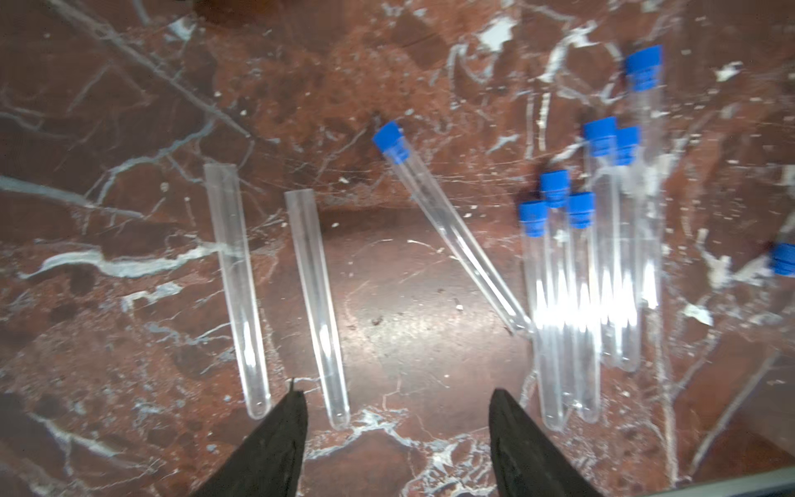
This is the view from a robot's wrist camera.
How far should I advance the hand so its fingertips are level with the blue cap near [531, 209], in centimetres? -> 10 cm
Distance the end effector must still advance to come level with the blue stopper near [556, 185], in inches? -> 4 in
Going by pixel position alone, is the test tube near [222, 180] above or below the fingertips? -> above
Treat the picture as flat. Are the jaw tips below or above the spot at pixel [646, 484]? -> above
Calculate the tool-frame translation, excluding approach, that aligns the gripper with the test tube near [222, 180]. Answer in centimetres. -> left by 10 cm / up by 5 cm
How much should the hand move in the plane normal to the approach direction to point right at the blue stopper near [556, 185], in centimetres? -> right by 10 cm / up by 4 cm
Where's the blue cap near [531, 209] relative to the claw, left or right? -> right
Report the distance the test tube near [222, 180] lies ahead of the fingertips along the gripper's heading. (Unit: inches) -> 4 in
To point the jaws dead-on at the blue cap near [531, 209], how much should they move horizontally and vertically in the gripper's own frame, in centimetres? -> right by 8 cm / up by 3 cm
